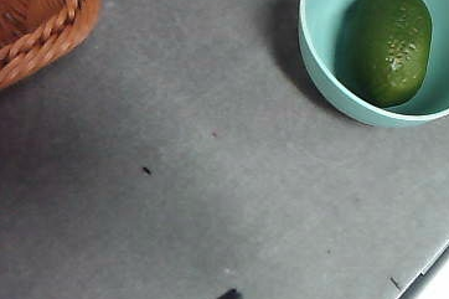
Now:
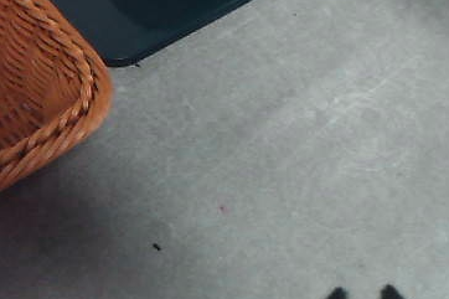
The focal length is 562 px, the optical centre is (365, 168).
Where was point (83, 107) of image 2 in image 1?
[69, 16]
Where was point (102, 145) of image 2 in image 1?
[89, 63]
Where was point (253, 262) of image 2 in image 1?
[246, 191]
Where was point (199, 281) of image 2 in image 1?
[190, 207]
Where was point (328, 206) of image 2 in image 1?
[324, 138]
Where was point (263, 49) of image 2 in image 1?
out of view
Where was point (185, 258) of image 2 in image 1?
[176, 183]
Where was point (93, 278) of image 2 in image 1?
[80, 199]
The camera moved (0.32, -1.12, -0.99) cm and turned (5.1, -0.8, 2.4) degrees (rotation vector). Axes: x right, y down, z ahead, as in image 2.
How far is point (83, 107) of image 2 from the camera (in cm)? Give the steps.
Match in image 1: (69, 16)
Lens distortion: small
Without the rotation = (69, 16) rotated by (-5.1, 0.8, -2.4) degrees = (79, 81)
Shift in y = 81 - 107 = -26 px
Pixels from centre = 81 - 168 = -87 px
Depth = (focal length · move down - pixels from centre · move ahead) / shift = (562 · (-1.12) - (-87) · (-0.99)) / (-26) = (-629.44 - 86.13) / (-26) = -715.57 / (-26) = 27.5 cm
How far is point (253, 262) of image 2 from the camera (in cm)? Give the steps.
Match in image 1: (246, 191)
Lens distortion: small
Without the rotation = (246, 191) rotated by (-5.1, 0.8, -2.4) degrees = (255, 246)
Shift in y = 246 - 262 = -16 px
Pixels from centre = 246 - 168 = 78 px
Depth = (focal length · move down - pixels from centre · move ahead) / shift = (562 · (-1.12) - 78 · (-0.99)) / (-16) = (-629.44 - (-77.22)) / (-16) = -552.22 / (-16) = 34.5 cm
